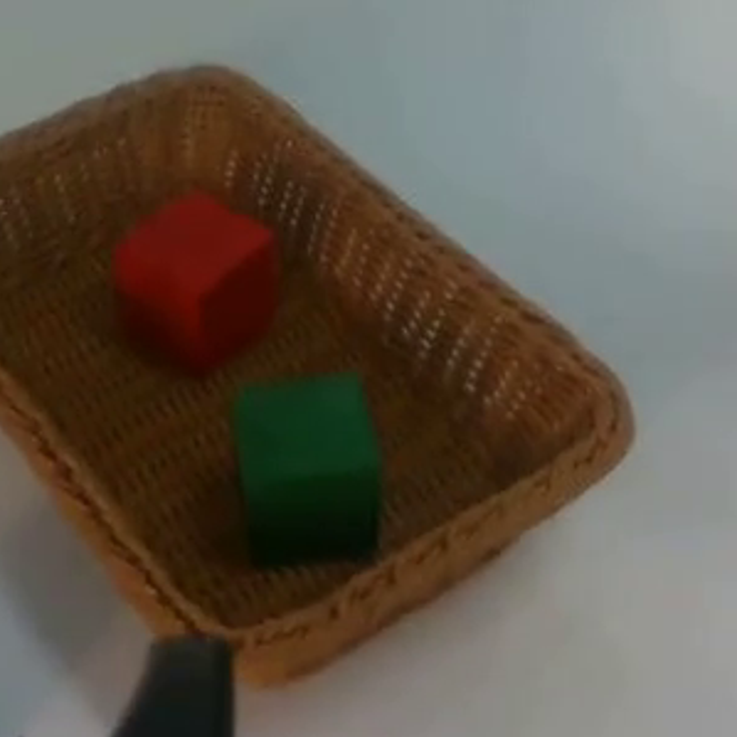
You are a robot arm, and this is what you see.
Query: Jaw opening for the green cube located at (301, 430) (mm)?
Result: A gripper closing on the green cube located at (301, 430) needs an opening of about 49 mm.
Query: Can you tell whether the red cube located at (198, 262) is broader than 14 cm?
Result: no
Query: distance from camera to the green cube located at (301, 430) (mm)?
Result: The distance between the lens and the green cube located at (301, 430) is 548 mm.
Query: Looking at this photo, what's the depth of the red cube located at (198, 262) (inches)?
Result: In this image, the depth of the red cube located at (198, 262) is roughly 24.2 in.
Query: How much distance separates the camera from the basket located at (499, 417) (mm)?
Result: The range from the camera to the basket located at (499, 417) is 597 mm.
